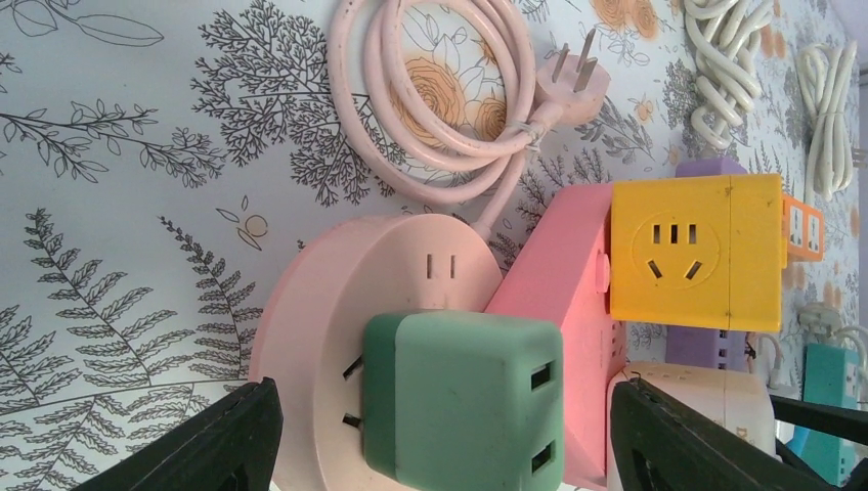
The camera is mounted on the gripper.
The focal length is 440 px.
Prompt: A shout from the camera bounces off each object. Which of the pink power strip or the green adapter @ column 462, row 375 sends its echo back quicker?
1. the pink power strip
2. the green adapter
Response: 2

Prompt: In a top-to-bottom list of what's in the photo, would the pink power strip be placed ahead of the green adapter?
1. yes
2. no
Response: 1

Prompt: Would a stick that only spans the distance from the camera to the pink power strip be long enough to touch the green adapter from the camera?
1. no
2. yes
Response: 2

